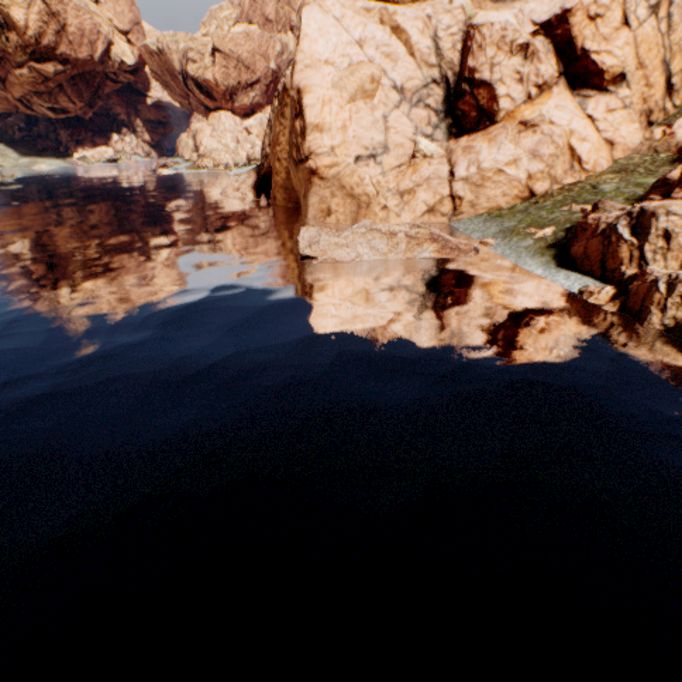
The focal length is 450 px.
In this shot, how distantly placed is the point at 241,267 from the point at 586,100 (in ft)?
136

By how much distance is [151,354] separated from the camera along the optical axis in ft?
61.0

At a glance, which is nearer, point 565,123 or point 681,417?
point 681,417

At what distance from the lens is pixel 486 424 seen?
45.7ft

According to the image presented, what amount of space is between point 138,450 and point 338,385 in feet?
22.4

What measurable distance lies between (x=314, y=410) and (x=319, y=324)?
723 cm

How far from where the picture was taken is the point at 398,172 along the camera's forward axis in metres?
48.8

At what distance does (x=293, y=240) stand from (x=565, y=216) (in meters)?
21.2

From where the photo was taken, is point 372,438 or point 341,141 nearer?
point 372,438

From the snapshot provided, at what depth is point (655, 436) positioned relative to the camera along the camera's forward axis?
13318mm

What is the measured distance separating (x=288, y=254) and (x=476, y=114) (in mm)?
30086

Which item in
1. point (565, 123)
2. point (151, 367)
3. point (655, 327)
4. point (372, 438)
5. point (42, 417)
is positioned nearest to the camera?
point (372, 438)

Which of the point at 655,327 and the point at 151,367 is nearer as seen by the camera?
the point at 151,367

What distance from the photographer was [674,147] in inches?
1675

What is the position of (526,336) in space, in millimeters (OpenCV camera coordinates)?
(8192, -178, 19953)

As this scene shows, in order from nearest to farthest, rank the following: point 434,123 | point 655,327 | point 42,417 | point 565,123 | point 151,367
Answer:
point 42,417 → point 151,367 → point 655,327 → point 565,123 → point 434,123

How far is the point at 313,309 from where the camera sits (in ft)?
75.9

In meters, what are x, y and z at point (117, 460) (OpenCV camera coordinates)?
(-6.28, 3.37, 12.52)

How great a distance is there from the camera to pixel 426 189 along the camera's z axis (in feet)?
147

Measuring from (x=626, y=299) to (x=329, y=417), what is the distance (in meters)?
17.0

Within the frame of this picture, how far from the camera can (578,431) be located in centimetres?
1356

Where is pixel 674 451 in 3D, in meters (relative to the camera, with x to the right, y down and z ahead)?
(9.49, 3.17, 12.65)

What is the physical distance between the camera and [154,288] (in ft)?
86.9
